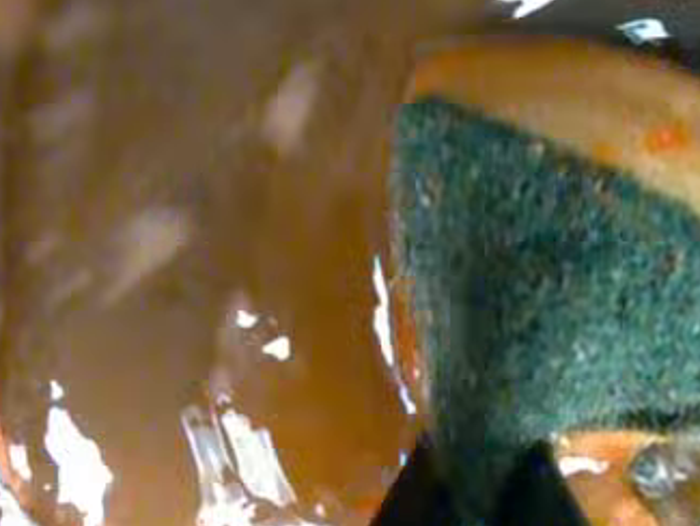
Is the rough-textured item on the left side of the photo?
No, it's on the right.
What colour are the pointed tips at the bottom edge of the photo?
Black
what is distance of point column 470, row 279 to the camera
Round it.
Close to 3 inches.
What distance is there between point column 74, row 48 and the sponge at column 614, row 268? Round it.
approx 3 inches
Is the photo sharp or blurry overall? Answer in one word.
Blurry
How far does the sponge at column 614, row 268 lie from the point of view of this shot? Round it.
It's 3 inches away.
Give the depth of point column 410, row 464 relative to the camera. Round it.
It's roughly 3 inches from the lens.
